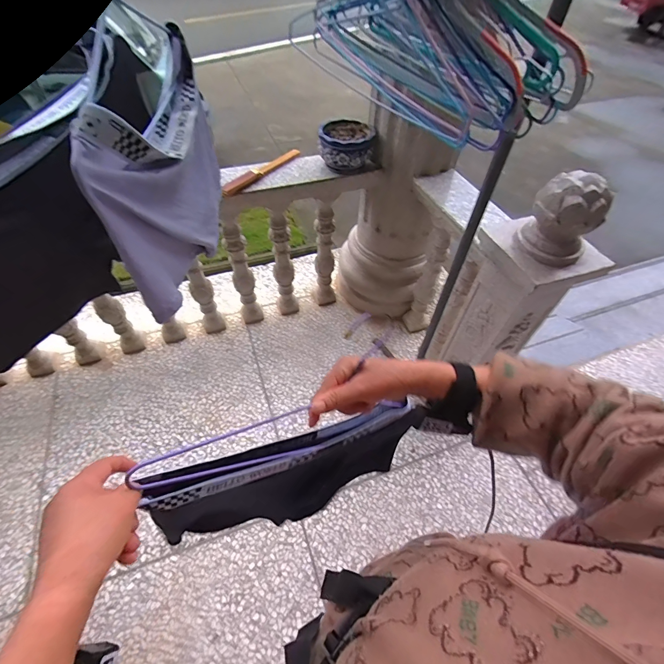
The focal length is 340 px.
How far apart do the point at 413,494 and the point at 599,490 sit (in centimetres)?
111.3

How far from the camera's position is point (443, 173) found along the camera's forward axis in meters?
1.280

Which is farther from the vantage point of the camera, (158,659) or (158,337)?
(158,337)

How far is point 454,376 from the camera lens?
15.24 inches

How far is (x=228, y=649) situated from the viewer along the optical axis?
1.022 m

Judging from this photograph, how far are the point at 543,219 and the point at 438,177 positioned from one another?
544 millimetres

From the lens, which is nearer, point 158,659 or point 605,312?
point 158,659

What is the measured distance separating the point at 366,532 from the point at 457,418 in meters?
1.010

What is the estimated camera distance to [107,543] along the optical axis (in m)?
0.261

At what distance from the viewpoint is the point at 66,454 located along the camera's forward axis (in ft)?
4.330

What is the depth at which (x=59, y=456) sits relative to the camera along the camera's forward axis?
1.314 meters

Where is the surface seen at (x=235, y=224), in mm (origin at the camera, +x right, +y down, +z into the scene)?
(-380, -422, 1339)

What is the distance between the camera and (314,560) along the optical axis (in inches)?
45.85

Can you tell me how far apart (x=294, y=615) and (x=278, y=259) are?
1332mm

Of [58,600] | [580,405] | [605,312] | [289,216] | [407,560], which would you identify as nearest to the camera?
[58,600]

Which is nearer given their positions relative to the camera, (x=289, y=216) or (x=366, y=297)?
(x=366, y=297)

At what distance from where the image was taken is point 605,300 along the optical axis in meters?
1.874

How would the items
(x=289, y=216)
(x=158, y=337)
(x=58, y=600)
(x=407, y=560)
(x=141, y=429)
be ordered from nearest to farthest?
1. (x=58, y=600)
2. (x=407, y=560)
3. (x=141, y=429)
4. (x=158, y=337)
5. (x=289, y=216)

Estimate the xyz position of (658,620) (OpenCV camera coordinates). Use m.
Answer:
(0.172, 0.152, 0.180)

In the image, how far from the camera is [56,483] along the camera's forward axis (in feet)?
4.114

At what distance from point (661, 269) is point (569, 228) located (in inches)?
68.86

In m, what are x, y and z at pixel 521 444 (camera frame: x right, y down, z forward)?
(0.206, 0.122, 0.372)

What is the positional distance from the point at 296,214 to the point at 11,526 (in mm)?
2430
